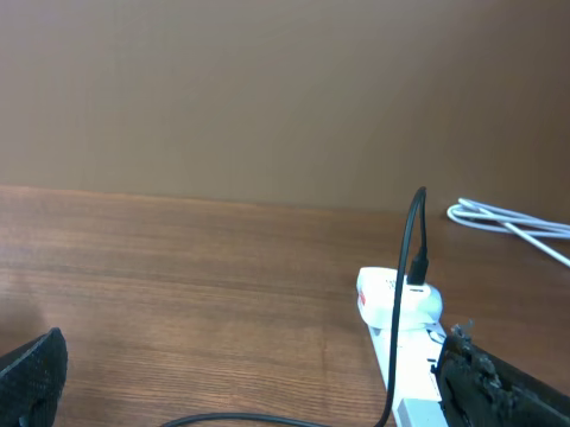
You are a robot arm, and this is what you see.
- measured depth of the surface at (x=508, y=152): 63.4 centimeters.
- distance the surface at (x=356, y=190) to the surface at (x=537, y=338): 32.3 centimeters.
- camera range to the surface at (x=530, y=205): 67.9 centimeters.
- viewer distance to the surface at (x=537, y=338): 40.7 centimeters.
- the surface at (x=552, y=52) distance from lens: 57.1 centimeters.
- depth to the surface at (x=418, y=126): 60.8 centimeters.
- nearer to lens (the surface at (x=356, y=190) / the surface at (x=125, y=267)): The surface at (x=125, y=267).
